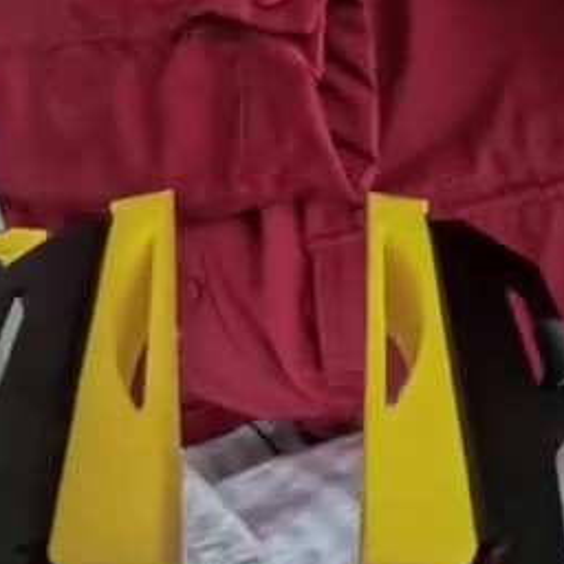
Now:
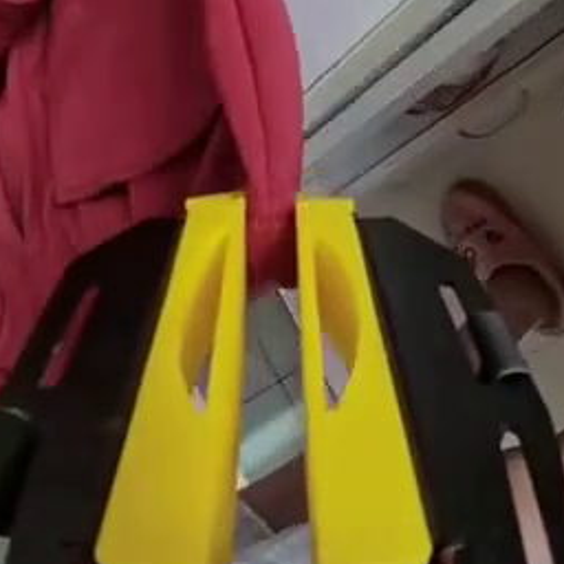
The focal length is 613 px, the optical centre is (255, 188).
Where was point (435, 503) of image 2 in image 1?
on the gripper
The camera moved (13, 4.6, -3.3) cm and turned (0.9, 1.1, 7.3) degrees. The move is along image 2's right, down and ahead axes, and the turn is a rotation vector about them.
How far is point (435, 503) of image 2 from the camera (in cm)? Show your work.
In image 1: it moves with the camera, so can't triangulate
Estimated depth ≈ 6.3 cm
